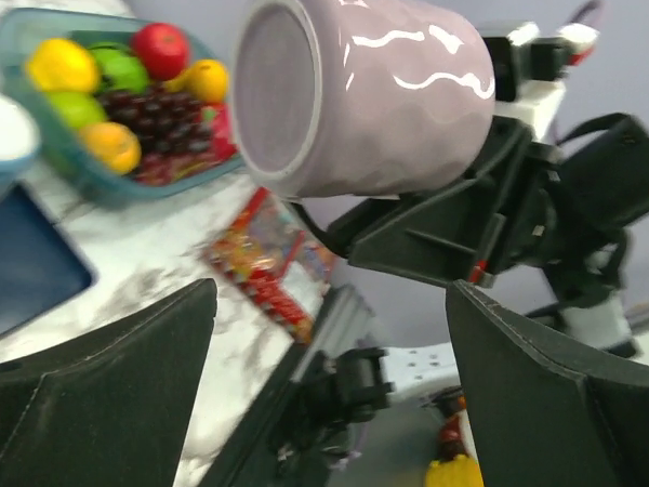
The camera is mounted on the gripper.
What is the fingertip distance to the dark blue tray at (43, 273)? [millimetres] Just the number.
405
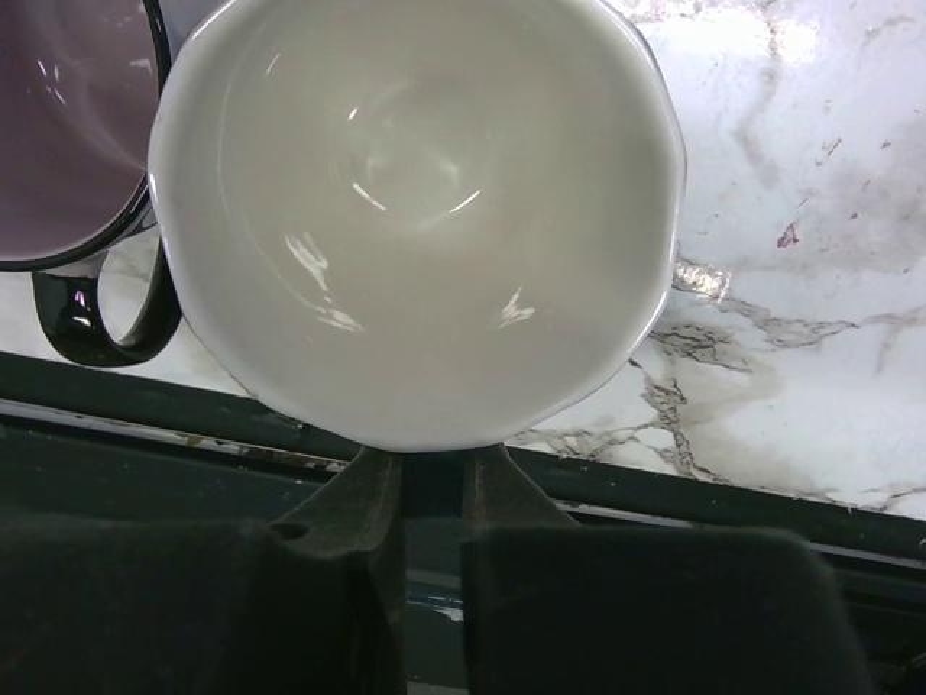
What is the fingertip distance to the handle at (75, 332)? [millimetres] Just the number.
94
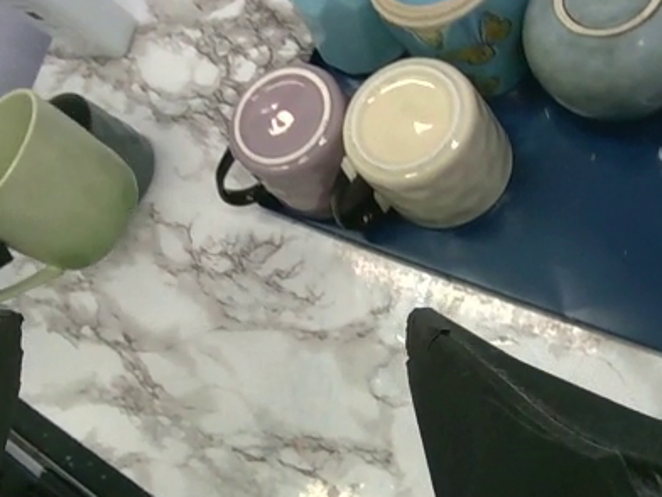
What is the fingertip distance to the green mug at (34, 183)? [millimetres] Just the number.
245
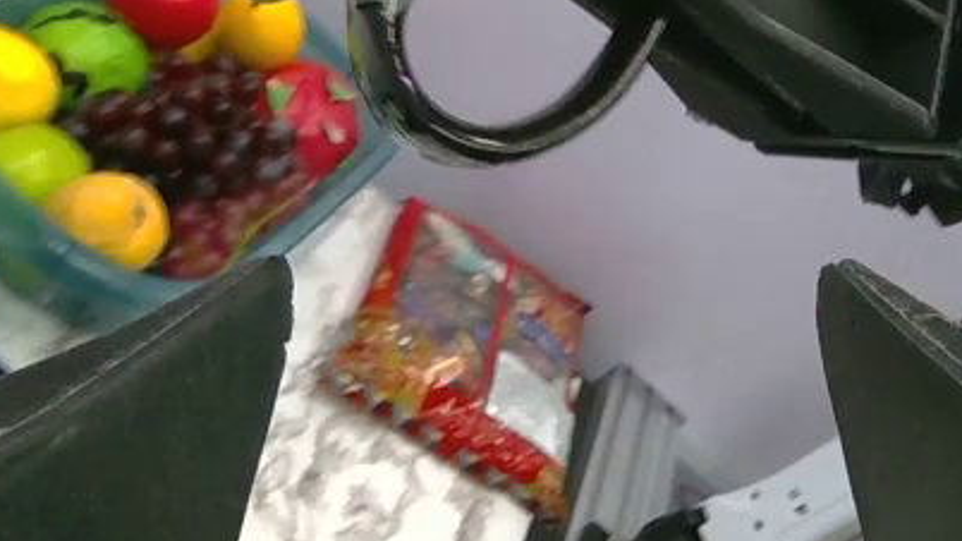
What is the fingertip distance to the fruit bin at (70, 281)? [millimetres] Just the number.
430
